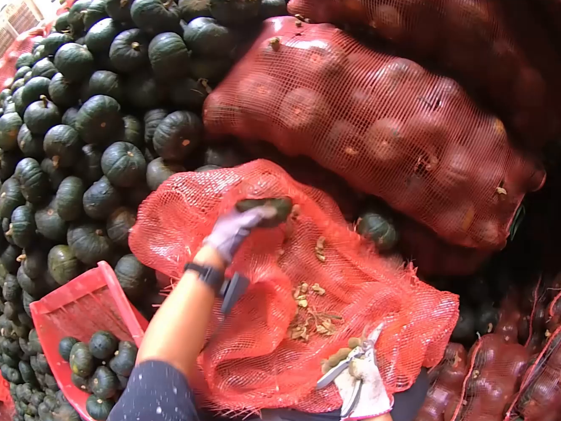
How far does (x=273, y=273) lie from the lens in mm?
430

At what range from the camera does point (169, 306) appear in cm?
33.0

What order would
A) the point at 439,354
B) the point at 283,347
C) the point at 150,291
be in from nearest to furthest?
1. the point at 439,354
2. the point at 283,347
3. the point at 150,291

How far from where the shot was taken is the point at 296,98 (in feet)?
1.41

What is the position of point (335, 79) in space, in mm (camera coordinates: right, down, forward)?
(97, -226, 400)

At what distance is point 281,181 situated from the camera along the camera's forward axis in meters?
0.46

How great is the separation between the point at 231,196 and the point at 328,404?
438mm

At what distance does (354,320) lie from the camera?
0.46m

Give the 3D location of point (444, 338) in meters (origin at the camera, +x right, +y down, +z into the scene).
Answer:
(0.296, 0.222, 0.350)

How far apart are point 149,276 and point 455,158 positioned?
713mm

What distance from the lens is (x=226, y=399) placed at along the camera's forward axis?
1.124 feet

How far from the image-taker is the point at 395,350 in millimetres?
381

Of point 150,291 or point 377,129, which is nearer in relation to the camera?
point 377,129

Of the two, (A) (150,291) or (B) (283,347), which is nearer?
(B) (283,347)

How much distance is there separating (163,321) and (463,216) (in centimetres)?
53.7

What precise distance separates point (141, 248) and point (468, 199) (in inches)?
25.70

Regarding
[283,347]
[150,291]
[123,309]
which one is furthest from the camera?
[150,291]

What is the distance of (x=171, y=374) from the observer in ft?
0.78

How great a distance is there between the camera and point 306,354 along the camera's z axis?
18.06 inches

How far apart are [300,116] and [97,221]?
49.4cm

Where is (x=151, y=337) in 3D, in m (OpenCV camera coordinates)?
(-0.176, 0.174, 0.293)

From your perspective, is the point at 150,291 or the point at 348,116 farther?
the point at 150,291

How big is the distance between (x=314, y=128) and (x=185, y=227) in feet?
0.95
